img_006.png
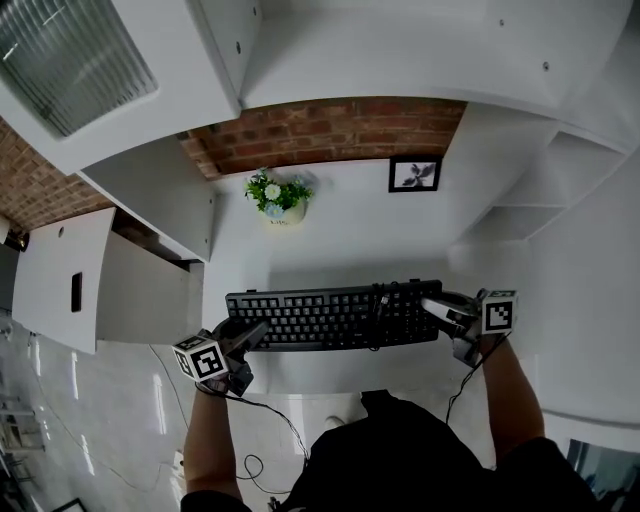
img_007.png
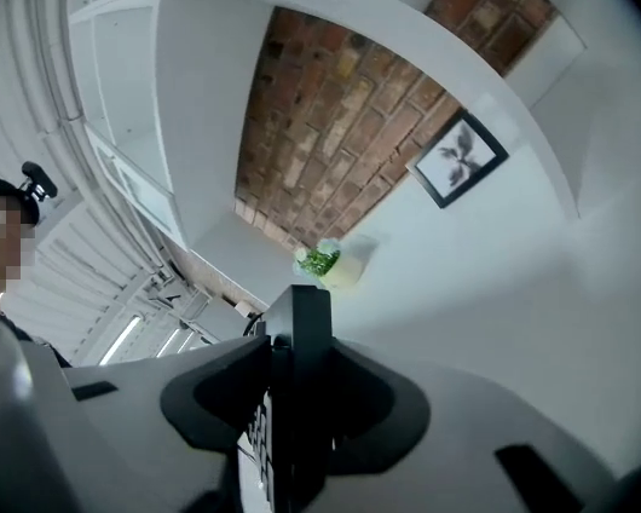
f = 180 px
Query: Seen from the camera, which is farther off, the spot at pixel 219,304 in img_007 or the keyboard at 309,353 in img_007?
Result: spot at pixel 219,304 in img_007
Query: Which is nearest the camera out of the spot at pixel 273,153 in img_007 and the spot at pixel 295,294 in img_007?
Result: spot at pixel 295,294 in img_007
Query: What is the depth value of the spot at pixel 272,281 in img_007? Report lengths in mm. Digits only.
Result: 667
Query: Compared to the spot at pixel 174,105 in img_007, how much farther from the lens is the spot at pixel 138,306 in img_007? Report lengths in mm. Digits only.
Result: 2516
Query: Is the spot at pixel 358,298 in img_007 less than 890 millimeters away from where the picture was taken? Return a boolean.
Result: true
